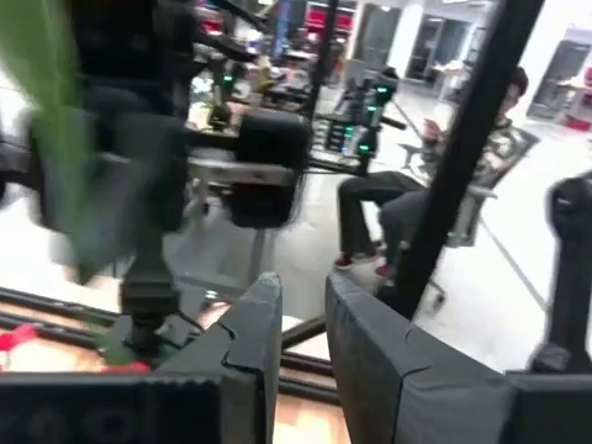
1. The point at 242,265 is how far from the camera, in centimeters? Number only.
230.2
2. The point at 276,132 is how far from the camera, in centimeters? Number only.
19.3
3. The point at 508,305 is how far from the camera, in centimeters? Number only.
263.1
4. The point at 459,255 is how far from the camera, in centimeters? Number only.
310.9
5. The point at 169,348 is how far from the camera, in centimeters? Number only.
62.1
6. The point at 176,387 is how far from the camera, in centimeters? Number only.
3.4
